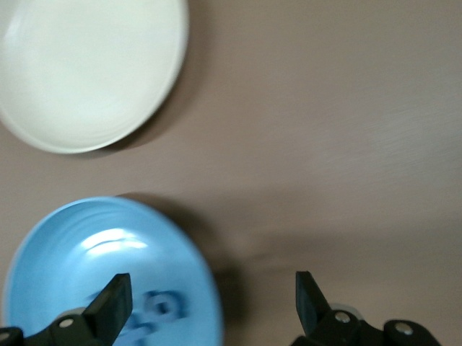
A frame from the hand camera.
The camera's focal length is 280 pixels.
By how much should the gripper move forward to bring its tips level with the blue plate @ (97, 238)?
Approximately 8.8 cm.
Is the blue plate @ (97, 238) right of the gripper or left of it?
It's left for the blue plate @ (97, 238).
